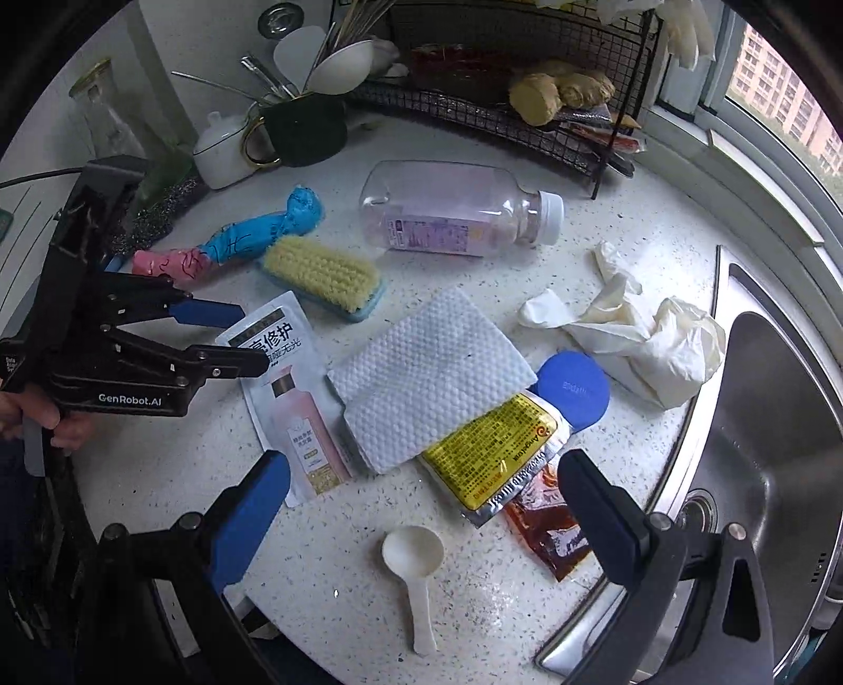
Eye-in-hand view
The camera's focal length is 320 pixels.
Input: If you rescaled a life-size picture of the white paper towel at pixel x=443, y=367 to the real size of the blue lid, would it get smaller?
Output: Yes
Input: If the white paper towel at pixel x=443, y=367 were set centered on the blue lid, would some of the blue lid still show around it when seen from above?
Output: No
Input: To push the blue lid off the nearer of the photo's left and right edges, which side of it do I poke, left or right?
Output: Left
